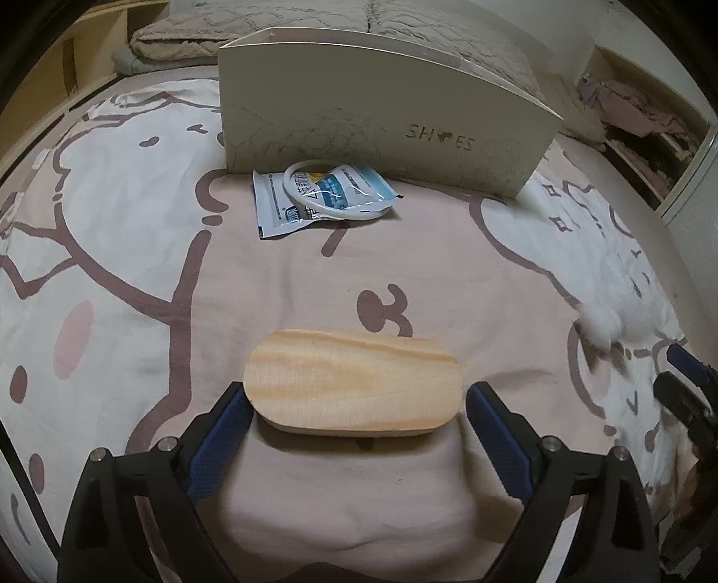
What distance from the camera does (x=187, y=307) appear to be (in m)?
0.124

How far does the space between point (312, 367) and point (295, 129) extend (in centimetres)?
18.1

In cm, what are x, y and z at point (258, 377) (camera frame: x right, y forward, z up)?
(-3.6, 9.4, -3.1)

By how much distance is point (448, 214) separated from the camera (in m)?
0.213

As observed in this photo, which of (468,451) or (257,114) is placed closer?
(468,451)

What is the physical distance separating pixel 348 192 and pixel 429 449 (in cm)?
16.3

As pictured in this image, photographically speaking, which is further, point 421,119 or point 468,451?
point 421,119

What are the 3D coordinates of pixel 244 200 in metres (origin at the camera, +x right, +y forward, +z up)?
(-0.080, 0.180, 0.065)

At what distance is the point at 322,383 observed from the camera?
0.095 metres

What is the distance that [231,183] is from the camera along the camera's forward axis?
19.2 centimetres

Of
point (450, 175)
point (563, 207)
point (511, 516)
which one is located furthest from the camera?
point (563, 207)

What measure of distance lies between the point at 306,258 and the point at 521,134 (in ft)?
0.747

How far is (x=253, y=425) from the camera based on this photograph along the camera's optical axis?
10.0cm

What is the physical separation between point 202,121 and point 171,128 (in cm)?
4.1

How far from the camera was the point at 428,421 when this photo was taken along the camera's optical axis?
8.9 cm

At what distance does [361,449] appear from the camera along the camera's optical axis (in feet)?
0.336

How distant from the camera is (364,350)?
0.101 m

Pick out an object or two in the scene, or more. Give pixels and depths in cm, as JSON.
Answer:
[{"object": "cream box", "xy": [383, 119], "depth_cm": 19.0}]
